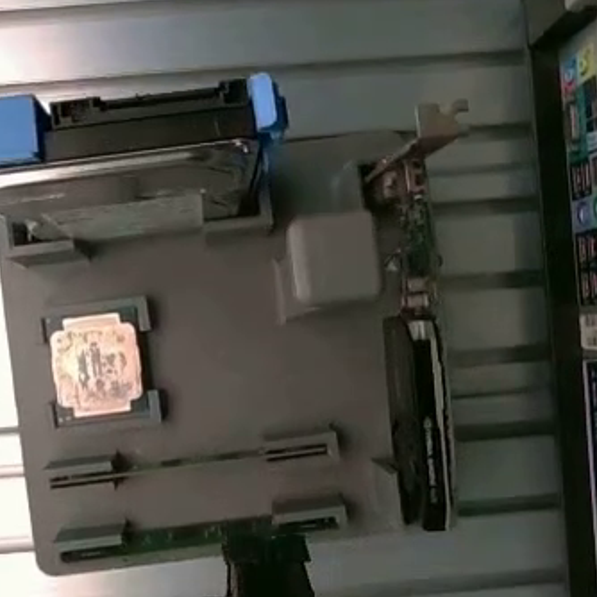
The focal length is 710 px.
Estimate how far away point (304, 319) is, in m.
0.364
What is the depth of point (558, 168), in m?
0.355
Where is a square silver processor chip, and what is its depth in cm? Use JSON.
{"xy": [95, 356], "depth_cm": 35.0}
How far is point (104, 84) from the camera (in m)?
0.372
